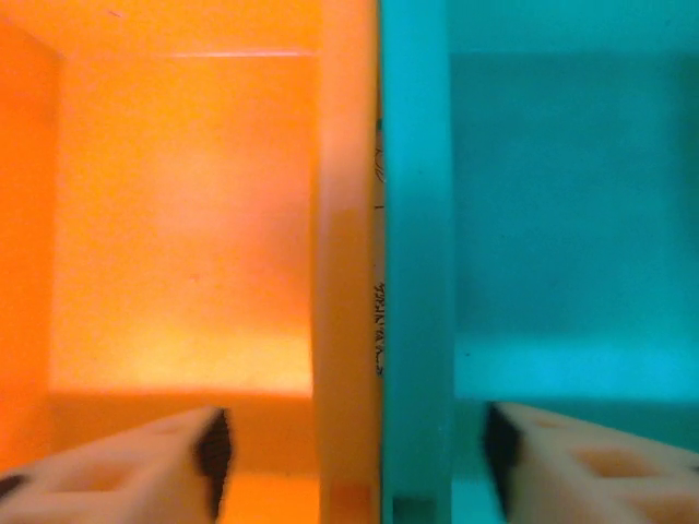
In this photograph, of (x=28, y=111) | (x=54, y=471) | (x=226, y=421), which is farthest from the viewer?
(x=28, y=111)

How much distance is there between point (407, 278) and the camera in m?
0.064

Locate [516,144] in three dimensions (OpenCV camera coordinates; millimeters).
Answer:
(55, -39, 142)

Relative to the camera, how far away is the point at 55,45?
141 millimetres

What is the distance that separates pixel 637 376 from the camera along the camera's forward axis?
5.45 inches

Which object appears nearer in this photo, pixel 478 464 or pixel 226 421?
pixel 226 421

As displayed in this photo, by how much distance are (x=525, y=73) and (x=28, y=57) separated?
0.162 meters

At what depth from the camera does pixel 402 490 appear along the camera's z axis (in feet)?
0.211

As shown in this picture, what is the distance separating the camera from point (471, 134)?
0.467ft

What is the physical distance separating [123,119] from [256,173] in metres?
0.050

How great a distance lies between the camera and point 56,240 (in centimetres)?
14.5

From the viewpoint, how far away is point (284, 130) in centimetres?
14.4

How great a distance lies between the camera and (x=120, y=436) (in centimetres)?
7.5

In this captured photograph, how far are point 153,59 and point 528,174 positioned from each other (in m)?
0.134

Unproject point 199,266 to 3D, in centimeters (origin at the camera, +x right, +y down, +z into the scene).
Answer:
(-5.2, 0.2, 14.3)

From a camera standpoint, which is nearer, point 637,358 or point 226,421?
point 226,421

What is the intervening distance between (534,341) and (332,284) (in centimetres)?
9.9

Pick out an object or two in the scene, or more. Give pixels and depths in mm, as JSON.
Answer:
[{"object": "green bin", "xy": [568, 197], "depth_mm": 141}]
